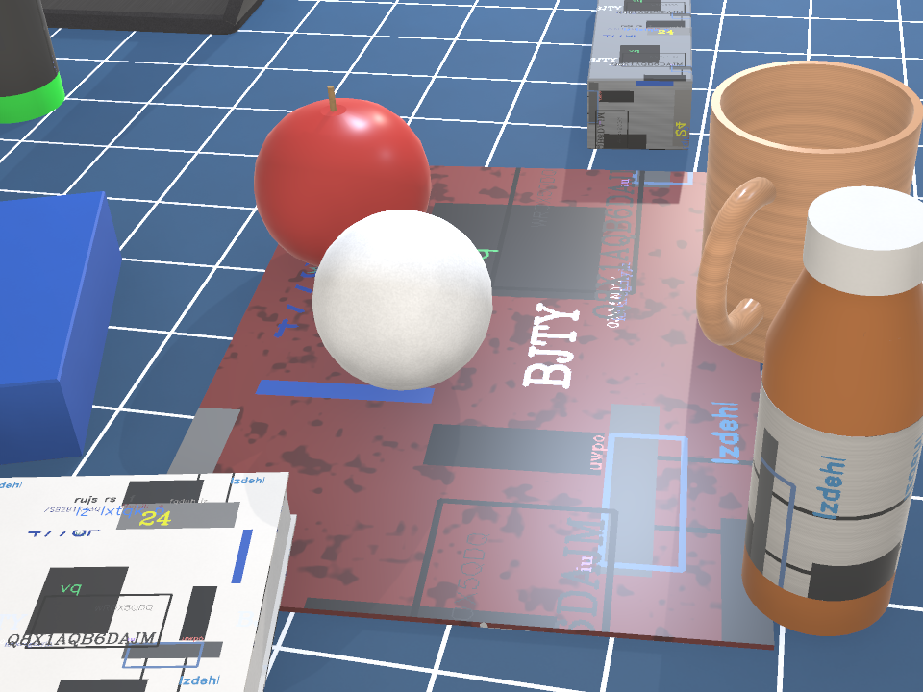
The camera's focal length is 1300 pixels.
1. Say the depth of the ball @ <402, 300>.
Roughly 17.1 inches
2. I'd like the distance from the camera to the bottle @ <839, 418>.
Roughly 12.9 inches
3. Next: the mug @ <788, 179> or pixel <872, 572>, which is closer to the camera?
Pixel <872, 572>
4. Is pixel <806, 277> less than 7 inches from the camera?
No
